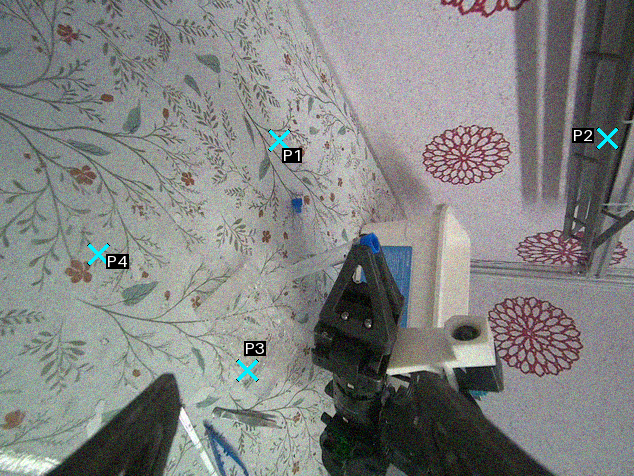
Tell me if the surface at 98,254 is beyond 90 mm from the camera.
Yep.

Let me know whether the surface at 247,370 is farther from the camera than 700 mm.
Nope.

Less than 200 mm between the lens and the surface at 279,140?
Nope.

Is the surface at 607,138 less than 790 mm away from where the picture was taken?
Yep.

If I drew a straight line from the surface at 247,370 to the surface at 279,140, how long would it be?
Roughly 304 mm.

